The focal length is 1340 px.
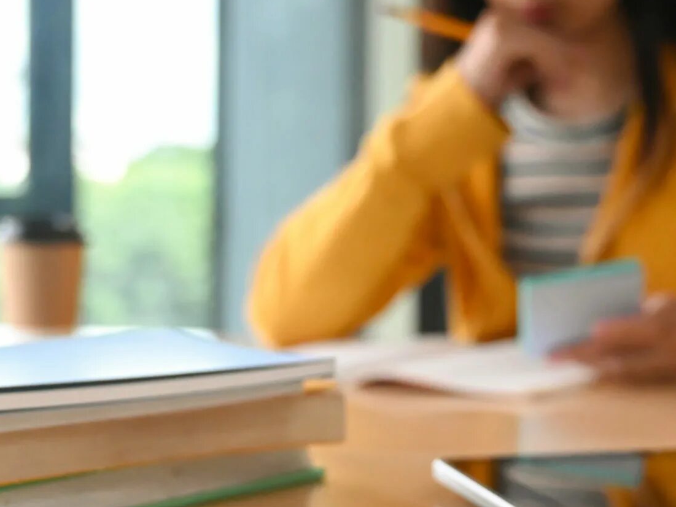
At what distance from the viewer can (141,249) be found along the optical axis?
2294mm

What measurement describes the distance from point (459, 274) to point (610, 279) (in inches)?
21.4

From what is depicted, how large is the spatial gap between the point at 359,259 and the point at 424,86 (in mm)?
249

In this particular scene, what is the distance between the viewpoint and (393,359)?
1.11 metres

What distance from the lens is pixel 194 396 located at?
1.89ft

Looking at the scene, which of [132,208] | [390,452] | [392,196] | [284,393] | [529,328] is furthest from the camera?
[132,208]

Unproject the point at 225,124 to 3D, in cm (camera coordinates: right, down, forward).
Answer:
(-19, -22, 231)

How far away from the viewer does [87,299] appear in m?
2.33

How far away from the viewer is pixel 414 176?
140 centimetres

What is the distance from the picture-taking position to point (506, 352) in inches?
44.6

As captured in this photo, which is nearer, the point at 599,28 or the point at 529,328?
the point at 529,328

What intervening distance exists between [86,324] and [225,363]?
171cm

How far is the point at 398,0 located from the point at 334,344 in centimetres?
115

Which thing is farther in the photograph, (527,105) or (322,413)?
(527,105)

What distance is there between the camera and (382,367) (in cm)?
104

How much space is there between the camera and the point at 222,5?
227 centimetres

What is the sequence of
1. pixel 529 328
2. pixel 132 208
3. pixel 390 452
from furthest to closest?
pixel 132 208
pixel 529 328
pixel 390 452

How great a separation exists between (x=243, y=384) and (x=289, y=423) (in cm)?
4

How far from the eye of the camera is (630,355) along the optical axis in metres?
1.02

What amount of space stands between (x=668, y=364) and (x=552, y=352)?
0.30 feet

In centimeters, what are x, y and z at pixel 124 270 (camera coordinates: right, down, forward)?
(-36, 3, 229)

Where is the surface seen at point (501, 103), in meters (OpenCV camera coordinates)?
(0.18, -0.16, 1.43)

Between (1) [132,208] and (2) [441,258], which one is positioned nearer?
(2) [441,258]
